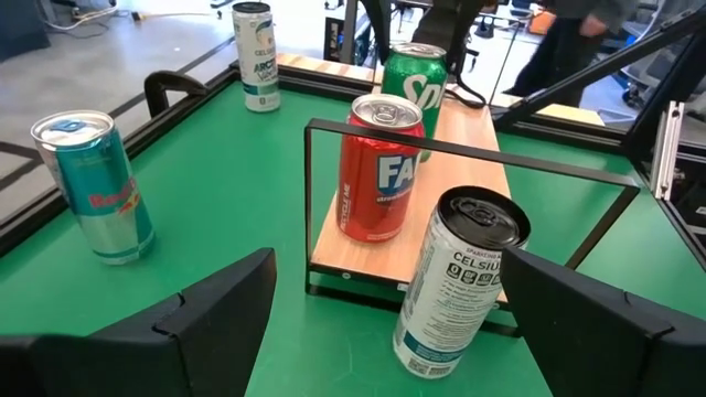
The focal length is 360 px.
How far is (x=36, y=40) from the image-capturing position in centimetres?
244.8

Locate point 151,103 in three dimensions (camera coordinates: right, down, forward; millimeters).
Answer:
(-340, -164, 588)

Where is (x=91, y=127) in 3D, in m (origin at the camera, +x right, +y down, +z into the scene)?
(-0.203, -0.057, 0.270)

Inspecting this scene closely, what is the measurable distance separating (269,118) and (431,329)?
44.6 cm

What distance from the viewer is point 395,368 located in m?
0.292

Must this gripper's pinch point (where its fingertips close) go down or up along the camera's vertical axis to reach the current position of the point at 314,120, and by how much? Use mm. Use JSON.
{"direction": "up", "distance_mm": 70}

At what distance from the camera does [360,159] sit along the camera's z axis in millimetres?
266

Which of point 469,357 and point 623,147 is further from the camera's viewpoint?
point 623,147

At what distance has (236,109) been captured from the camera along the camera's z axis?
58.6 centimetres

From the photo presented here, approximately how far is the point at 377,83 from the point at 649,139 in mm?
477

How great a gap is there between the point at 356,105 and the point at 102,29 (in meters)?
3.634

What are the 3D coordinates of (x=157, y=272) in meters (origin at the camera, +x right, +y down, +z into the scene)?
(-0.188, 0.067, 0.334)

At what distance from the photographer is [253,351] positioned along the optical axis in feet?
0.293

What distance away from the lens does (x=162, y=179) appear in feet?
1.427

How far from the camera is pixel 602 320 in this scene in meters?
0.068

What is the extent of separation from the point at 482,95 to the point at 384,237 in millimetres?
409

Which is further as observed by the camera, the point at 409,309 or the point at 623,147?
the point at 623,147

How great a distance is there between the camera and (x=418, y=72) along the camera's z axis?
34.6 cm

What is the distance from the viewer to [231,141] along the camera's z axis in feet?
1.688

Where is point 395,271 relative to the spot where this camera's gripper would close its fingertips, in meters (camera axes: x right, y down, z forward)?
(0.024, 0.042, 0.201)

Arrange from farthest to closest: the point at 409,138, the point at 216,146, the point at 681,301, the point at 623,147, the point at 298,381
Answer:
the point at 623,147
the point at 216,146
the point at 681,301
the point at 298,381
the point at 409,138

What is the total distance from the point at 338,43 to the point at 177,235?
7.424 ft

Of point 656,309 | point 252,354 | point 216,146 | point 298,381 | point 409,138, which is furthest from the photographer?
point 216,146

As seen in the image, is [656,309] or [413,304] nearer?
[656,309]

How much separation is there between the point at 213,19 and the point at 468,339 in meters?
3.977

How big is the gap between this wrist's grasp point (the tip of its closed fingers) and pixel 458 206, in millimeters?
114

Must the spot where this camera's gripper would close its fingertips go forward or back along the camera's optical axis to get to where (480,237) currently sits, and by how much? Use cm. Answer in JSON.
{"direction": "forward", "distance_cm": 8.4}
